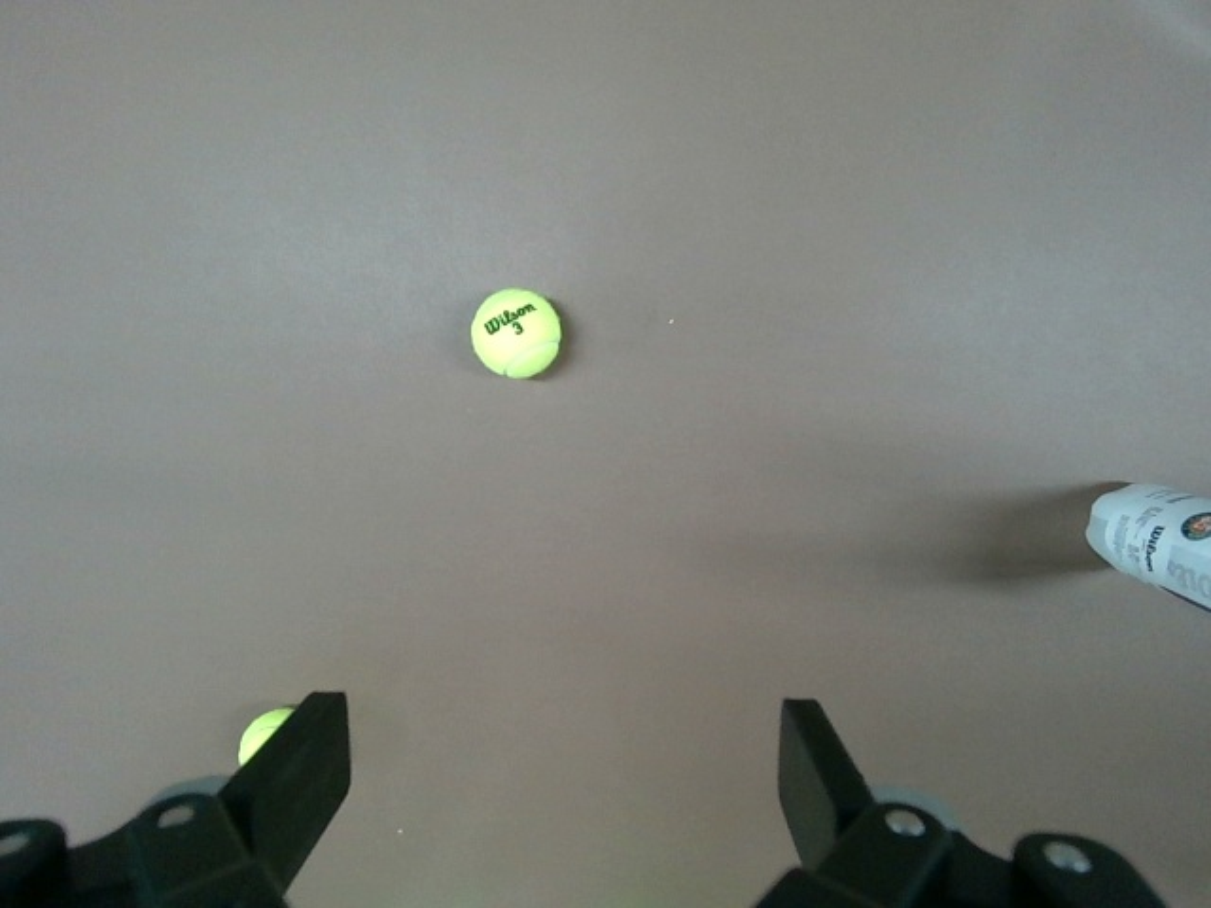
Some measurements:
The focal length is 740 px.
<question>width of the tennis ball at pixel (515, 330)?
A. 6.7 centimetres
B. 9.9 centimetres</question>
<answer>A.</answer>
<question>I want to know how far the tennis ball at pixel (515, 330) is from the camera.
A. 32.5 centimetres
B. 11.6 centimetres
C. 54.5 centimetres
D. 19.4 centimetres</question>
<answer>C.</answer>
